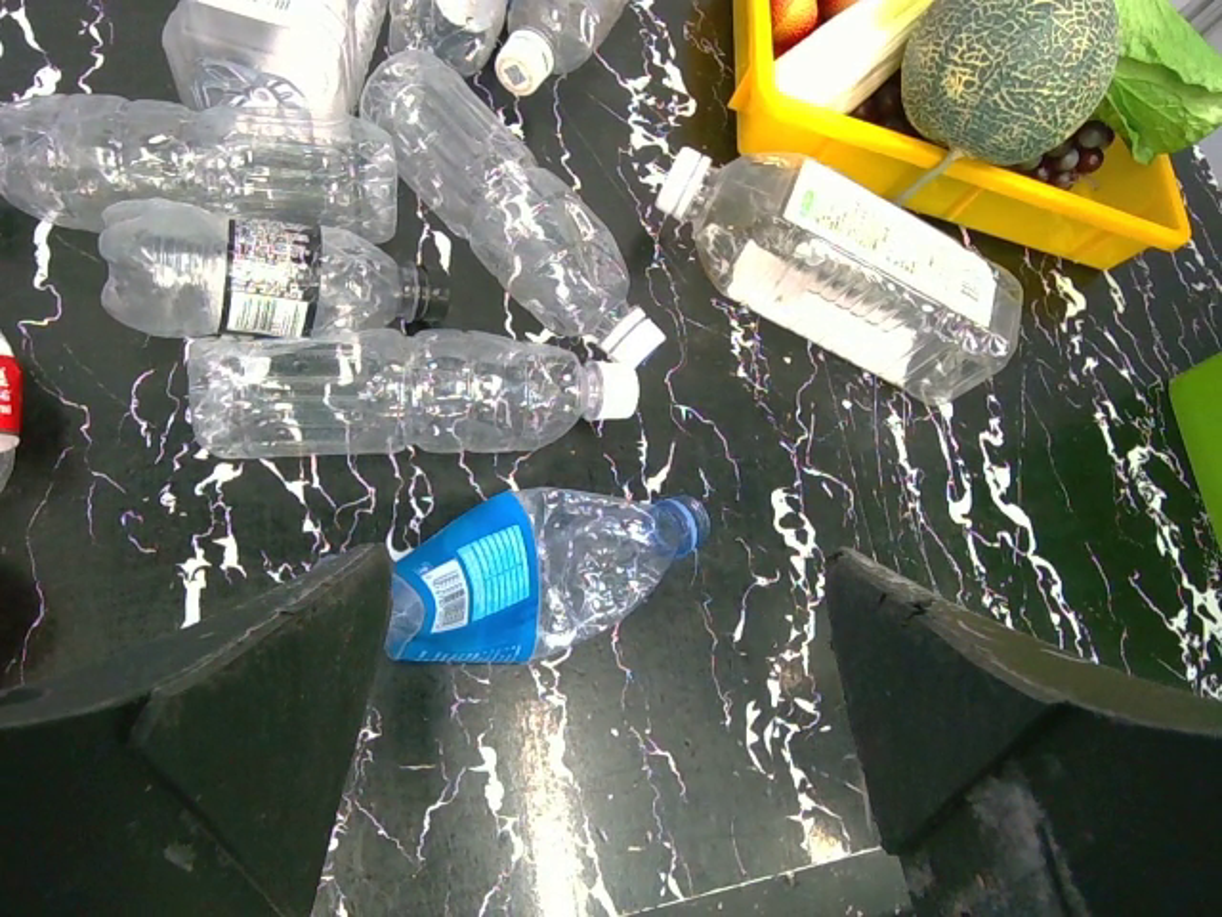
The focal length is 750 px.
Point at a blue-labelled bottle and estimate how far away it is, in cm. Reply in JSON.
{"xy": [541, 568], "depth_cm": 33.9}
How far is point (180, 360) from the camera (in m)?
0.370
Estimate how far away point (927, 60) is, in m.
0.447
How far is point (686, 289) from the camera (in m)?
0.480
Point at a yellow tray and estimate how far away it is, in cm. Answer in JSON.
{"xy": [1079, 220], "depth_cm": 55.0}
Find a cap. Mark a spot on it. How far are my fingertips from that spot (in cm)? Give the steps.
Where the fingertips would meet: at (604, 562), depth ≈ 14.9 cm
Cap: at (524, 62), depth ≈ 45.0 cm
Forward = object depth − fingertip depth = 45.0 − 14.9 = 30.1 cm
Right of the fingertips ≈ -5.3 cm
Down from the fingertips ≈ -26.5 cm
Total distance = √(forward² + right² + down²) = √(30.1² + (-5.3)² + (-26.5)²) = 40.5 cm
